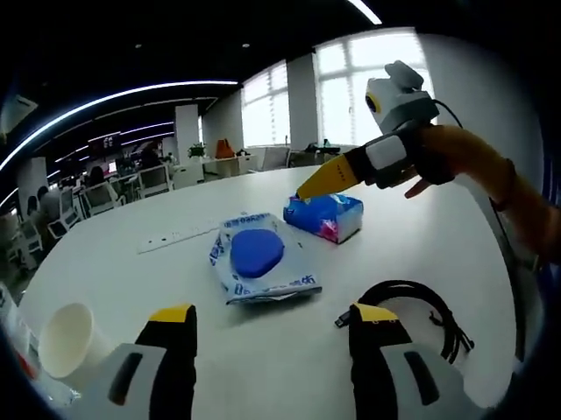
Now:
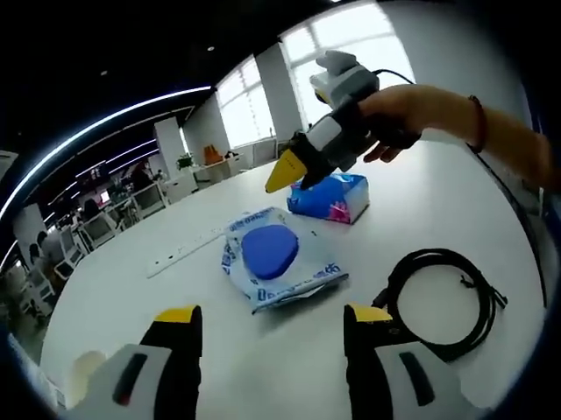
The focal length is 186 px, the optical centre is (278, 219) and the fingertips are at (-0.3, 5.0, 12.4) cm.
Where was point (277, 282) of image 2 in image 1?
[255, 281]
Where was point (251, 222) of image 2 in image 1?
[245, 223]
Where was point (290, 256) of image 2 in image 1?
[273, 261]
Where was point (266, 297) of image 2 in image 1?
[242, 292]
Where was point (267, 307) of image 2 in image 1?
[241, 301]
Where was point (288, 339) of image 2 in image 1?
[254, 334]
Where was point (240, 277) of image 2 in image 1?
[223, 270]
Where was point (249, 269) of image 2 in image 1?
[233, 265]
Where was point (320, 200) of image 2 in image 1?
[314, 216]
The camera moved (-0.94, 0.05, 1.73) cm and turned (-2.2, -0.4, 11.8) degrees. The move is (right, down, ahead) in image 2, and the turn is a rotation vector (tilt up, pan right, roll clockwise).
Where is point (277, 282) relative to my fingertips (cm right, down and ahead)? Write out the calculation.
In image 1: (255, 281)
Lens distortion: small
Corrected for the turn = (255, 281) rotated by (2.2, 0.4, -11.8) degrees = (269, 276)
Shift in x = 269 − 277 = -8 px, too small to triangulate
Estimated depth ≈ 19.7 cm
Right of the camera ≈ -0.1 cm
Down from the camera ≈ 7.0 cm
From the fingertips = (right, down, depth) − fingertips = (-0.1, 7.0, 19.7) − (-0.3, 5.0, 12.4) = (0.2, 2.0, 7.3) cm
Would the fingertips close on that exact spot? no
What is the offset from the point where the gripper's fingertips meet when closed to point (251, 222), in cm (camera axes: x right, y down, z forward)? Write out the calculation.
In image 1: (245, 223)
Lens distortion: small
Corrected for the turn = (245, 223) rotated by (2.2, 0.4, -11.8) degrees = (247, 222)
Shift in x = 247 − 251 = -4 px, too small to triangulate
Estimated depth ≈ 32.7 cm
Right of the camera = (x − centre x) × depth ÷ focal length = (251 − 278) × 32.7 ÷ 186 = -4.7 cm
Down from the camera = (y − centre y) × depth ÷ focal length = (222 − 219) × 32.7 ÷ 186 = 0.5 cm
From the fingertips = (right, down, depth) − fingertips = (-4.7, 0.5, 32.7) − (-0.3, 5.0, 12.4) = (-4.4, -4.5, 20.3) cm
Would the fingertips close on that exact spot? no
